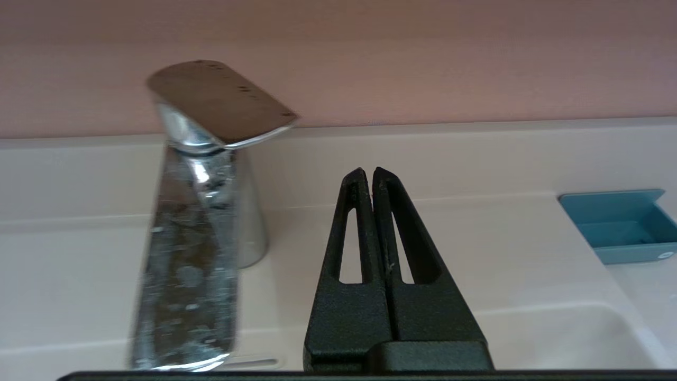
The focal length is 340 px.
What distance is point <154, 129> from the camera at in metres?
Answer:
0.292 m
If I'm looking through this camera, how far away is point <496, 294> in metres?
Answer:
0.273 m
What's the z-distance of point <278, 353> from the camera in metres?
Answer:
0.257 m
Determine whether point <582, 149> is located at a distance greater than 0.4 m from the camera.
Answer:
No
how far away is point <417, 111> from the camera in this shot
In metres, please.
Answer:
0.297 m
